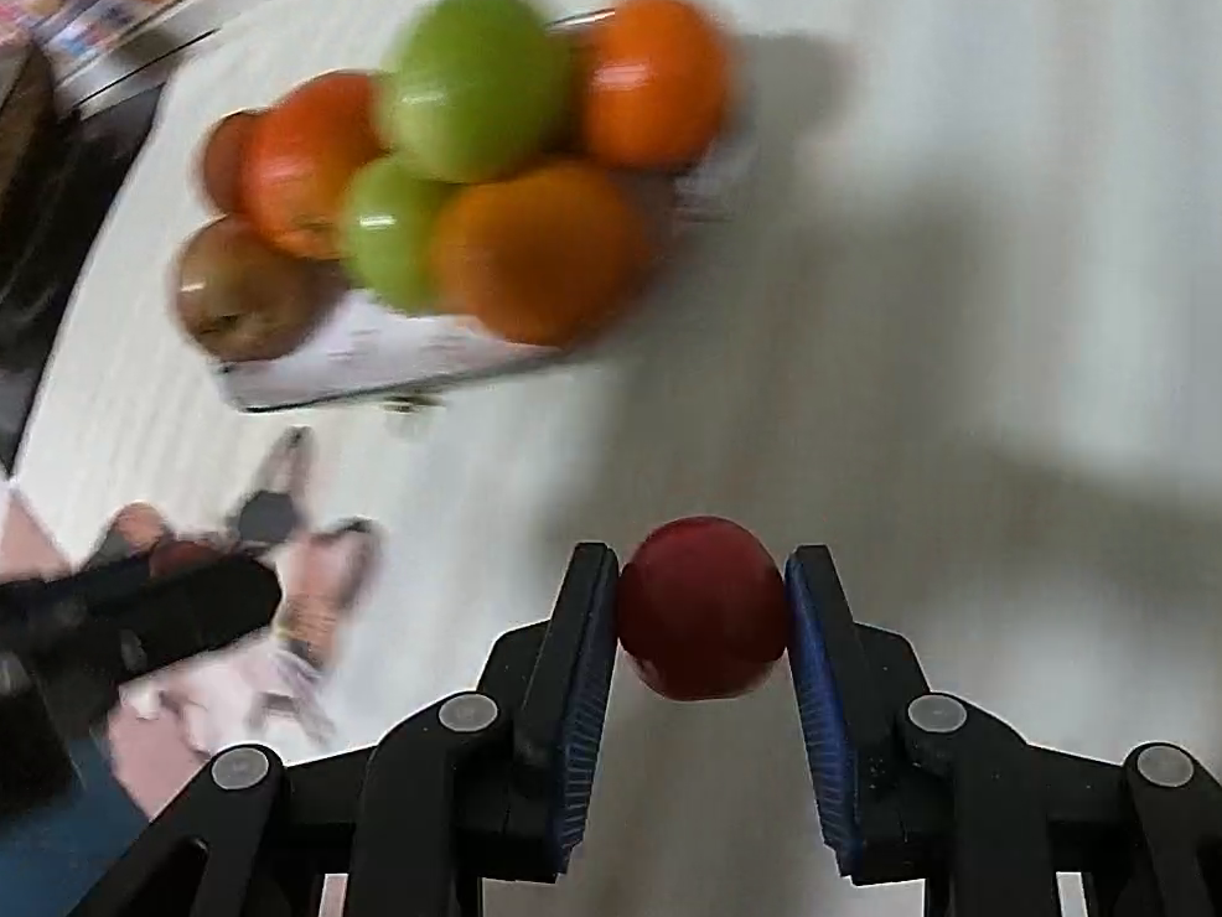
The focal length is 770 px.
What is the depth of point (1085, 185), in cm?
21.4
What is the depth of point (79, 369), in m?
0.443
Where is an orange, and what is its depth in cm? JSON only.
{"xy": [542, 254], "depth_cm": 21.3}
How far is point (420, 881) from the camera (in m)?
0.054
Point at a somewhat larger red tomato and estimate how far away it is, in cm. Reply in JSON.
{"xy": [700, 606], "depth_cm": 11.5}
